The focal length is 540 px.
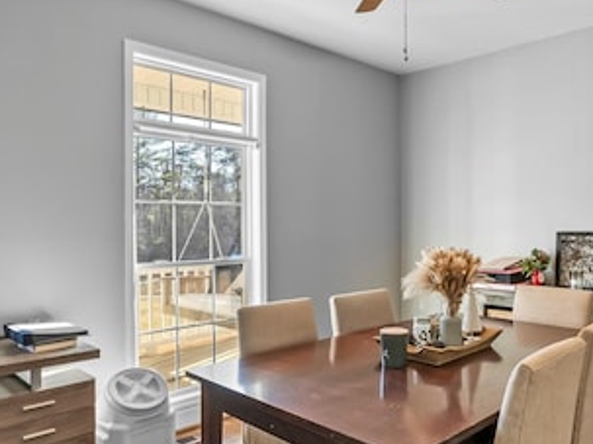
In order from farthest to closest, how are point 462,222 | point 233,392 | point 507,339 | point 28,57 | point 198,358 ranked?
point 462,222 → point 198,358 → point 28,57 → point 507,339 → point 233,392

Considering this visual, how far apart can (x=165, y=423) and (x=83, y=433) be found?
472 mm

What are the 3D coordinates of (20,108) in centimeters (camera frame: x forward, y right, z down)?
(285, -138, -57)

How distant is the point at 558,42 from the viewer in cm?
388

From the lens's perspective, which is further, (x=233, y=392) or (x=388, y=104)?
(x=388, y=104)

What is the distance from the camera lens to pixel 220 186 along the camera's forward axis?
374 centimetres

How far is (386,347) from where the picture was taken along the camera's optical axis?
1.98m

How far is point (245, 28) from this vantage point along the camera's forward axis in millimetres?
3795

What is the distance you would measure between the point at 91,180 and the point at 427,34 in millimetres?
2530

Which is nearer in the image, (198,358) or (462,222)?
(198,358)

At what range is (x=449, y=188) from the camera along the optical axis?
181 inches

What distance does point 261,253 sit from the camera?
12.7 feet

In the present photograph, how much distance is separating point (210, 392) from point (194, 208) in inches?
74.4

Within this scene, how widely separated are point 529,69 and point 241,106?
2.21 metres

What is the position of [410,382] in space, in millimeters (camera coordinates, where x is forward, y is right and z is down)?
(1811, 399, 557)

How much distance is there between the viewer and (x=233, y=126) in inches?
150

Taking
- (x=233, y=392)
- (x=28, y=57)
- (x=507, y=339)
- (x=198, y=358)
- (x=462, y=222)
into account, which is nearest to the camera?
(x=233, y=392)

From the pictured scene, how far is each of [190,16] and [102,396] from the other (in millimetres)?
2349

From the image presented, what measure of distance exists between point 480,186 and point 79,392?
332cm

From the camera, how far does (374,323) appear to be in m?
2.86

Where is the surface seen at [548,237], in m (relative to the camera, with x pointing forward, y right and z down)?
(3.91, 1.92, 0.12)

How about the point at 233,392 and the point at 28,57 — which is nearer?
the point at 233,392

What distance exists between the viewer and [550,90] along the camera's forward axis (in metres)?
3.92
